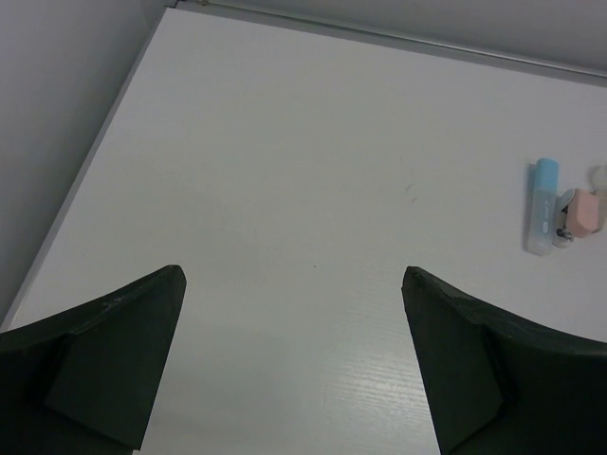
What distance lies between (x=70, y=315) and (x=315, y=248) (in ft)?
0.949

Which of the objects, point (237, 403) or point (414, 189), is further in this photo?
point (414, 189)

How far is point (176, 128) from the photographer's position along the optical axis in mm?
423

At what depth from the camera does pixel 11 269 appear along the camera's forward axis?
435 millimetres

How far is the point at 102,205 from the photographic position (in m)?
0.379

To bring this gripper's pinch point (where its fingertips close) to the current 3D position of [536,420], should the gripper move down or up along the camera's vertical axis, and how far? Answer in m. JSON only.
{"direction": "down", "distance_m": 0.017}

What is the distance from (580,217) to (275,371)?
0.334 metres

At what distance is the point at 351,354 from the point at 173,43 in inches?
17.26

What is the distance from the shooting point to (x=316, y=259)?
37.0 cm

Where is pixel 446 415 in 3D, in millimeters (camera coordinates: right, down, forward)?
(40, 52, 104)

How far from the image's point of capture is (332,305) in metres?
0.353

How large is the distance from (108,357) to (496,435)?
9.4 centimetres

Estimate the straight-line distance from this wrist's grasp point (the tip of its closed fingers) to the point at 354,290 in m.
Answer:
0.221

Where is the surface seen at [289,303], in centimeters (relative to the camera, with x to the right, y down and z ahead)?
(-1.6, 6.8, 35.1)

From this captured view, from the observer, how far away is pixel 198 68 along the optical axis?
1.515 ft

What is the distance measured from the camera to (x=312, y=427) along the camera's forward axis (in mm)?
310

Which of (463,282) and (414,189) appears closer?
(463,282)

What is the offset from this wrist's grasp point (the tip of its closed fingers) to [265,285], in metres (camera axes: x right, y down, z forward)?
(-0.034, 0.035, 0.207)

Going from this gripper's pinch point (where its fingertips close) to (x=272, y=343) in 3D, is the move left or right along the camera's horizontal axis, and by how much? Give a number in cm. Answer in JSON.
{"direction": "left", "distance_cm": 2.4}

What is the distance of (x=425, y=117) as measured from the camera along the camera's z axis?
1.487ft

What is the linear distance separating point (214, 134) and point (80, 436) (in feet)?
1.241

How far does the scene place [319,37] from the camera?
496 millimetres

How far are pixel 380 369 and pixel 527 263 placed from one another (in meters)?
0.195

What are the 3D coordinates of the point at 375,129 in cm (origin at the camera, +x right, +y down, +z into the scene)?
(8.2, -12.2, 44.1)

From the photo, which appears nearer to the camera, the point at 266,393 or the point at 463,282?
the point at 266,393

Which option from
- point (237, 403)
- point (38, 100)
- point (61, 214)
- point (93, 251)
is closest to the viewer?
point (237, 403)

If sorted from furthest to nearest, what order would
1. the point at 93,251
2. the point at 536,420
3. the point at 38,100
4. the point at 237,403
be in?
the point at 38,100 > the point at 93,251 > the point at 237,403 > the point at 536,420
